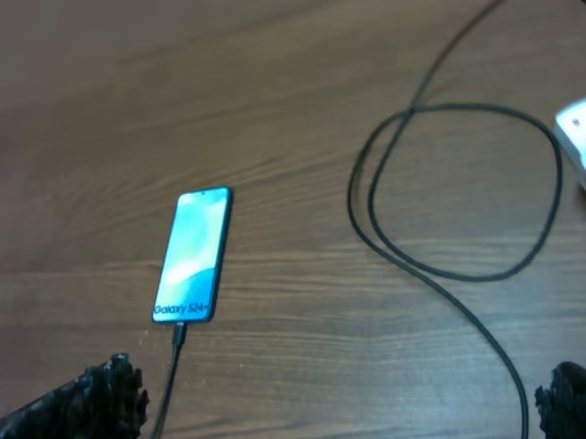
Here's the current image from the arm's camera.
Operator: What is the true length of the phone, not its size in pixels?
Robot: about 0.154 meters
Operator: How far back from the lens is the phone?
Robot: about 0.459 meters
